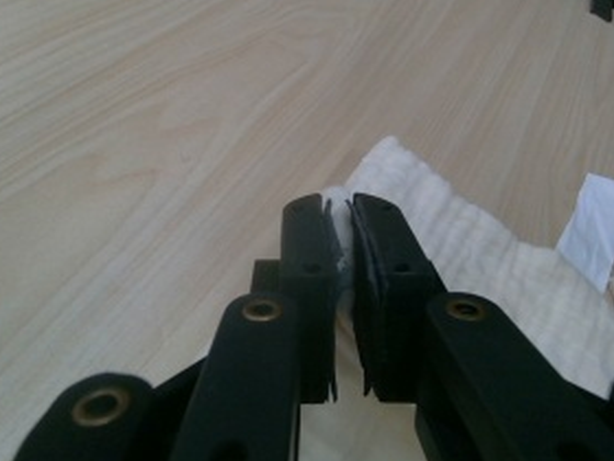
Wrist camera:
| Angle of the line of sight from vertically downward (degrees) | 36 deg |
